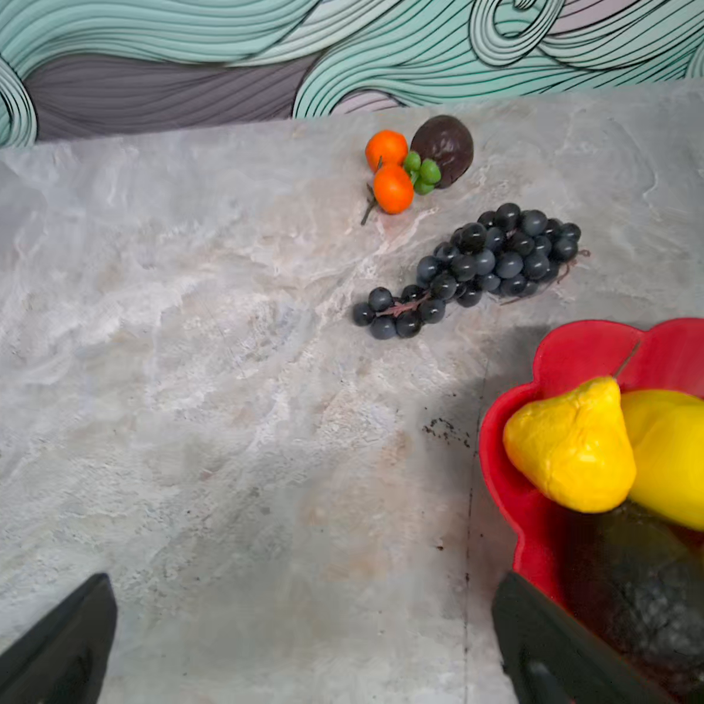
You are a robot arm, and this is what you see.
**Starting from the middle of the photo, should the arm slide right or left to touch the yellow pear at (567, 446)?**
Right

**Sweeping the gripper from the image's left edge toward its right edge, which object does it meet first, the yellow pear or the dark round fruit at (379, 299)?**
The dark round fruit

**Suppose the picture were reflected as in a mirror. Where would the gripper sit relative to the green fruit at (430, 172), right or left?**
Right

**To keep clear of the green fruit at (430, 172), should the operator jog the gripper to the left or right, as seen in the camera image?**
Left

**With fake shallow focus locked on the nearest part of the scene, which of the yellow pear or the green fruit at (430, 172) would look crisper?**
The yellow pear

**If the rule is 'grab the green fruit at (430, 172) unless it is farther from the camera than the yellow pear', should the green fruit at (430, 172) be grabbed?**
No

